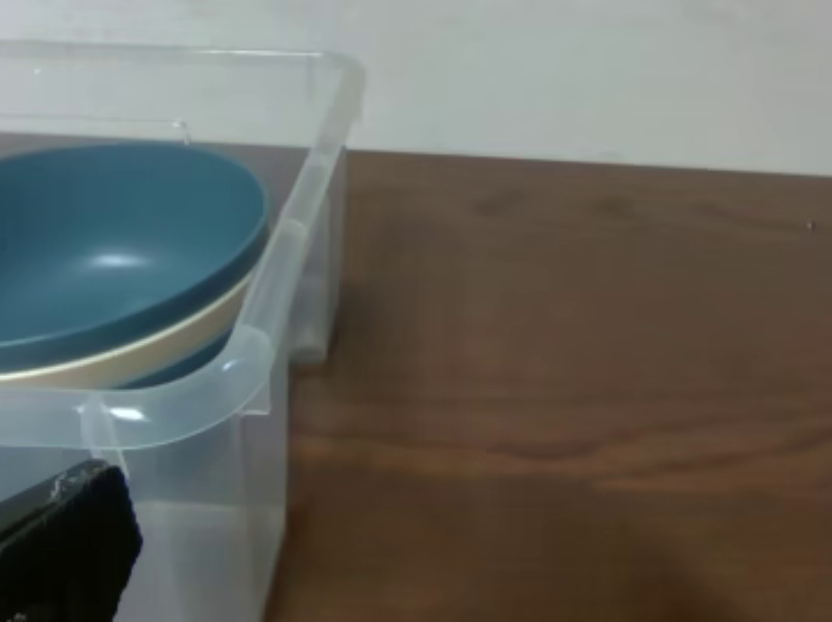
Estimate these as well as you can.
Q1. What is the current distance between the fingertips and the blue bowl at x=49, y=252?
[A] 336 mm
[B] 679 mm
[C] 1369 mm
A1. [A]

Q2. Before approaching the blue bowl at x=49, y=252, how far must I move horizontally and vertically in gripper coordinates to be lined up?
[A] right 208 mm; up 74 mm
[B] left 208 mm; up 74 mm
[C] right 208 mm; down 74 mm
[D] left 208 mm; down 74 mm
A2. [D]

